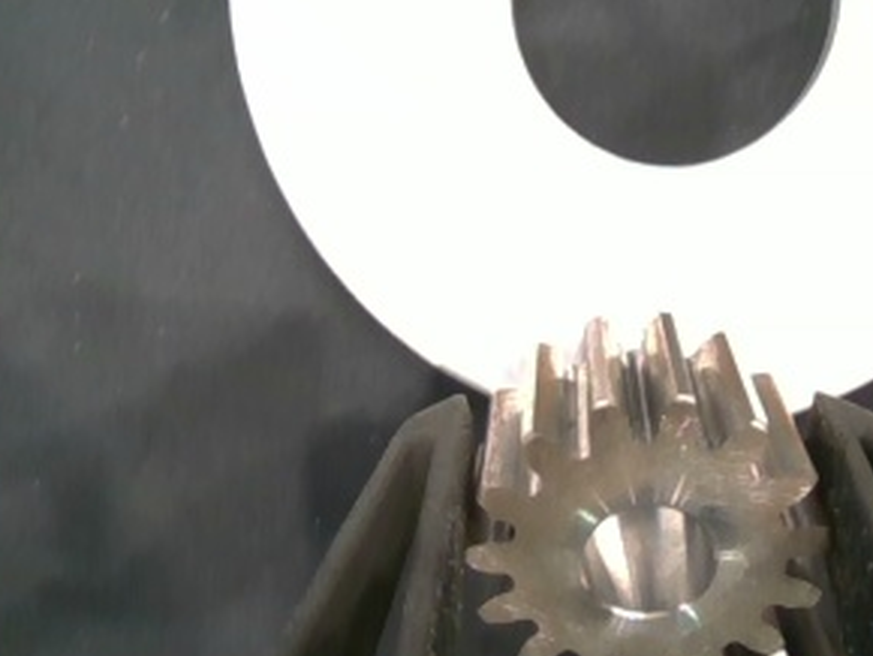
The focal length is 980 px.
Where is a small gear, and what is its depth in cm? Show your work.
Location: (642, 473)
Opposite edges: (478, 487), (807, 523)
Apparent span = sqrt((807 - 478)**2 + (523 - 487)**2) = 331 px
Actual span ~ 3.6 cm
Distance from the camera = focal length * actual span / apparent span = 980 * 3.6 / 331 = 10.7 cm
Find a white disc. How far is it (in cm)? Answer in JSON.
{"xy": [823, 245], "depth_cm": 15.8}
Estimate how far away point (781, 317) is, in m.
0.163
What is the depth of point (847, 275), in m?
0.160
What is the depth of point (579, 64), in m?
0.157
